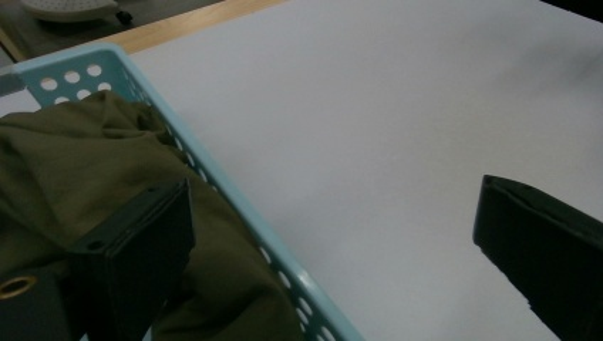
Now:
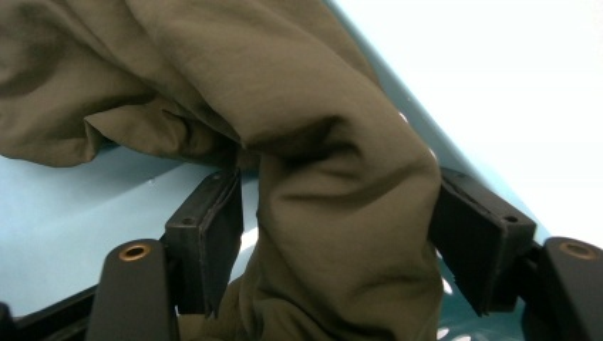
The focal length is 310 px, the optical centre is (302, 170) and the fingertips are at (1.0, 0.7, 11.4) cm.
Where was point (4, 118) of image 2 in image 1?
out of view
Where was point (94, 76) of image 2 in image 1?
[25, 244]
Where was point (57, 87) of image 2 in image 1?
out of view
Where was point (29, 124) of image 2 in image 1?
out of view
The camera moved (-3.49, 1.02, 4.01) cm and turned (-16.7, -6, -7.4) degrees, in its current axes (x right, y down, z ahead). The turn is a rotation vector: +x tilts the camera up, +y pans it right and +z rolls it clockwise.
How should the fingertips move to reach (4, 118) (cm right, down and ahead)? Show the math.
In image 1: out of view, so can't triangulate
Depth by eye ≈ 14.4 cm
Right of the camera = (x − centre x) × depth / focal length = (4 − 302) × 14.4 / 310 = -13.8 cm
Down from the camera = (y − centre y) × depth / focal length = (118 − 170) × 14.4 / 310 = -2.4 cm
Offset = (right, down, depth) − fingertips = (-13.8, -2.4, 14.4) − (1.0, 0.7, 11.4) = (-14.8, -3.1, 3.0) cm
Between the fingers? no
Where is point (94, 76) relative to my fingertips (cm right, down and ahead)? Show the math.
In image 1: (25, 244)
Lens distortion: small
Corrected for the turn = (25, 244) rotated by (16.7, 6, 7.4) degrees = (80, 119)
Shift in y = 119 − 76 = 43 px
Pixels from centre = 119 − 170 = -51 px
Depth = (focal length × move down − pixels from centre × move ahead) / shift = (310 × 1.02 − (-51) × 4.01) / 43 = (316.2 − (-204.51)) / 43 = 520.71 / 43 = 12.1 cm
Right of the camera = (x − centre x) × depth / focal length = (94 − 302) × 12.1 / 310 = -8.1 cm
Down from the camera = (y − centre y) × depth / focal length = (76 − 170) × 12.1 / 310 = -3.7 cm
Offset = (right, down, depth) − fingertips = (-8.1, -3.7, 12.1) − (1.0, 0.7, 11.4) = (-9.1, -4.4, 0.7) cm
Between the fingers? no
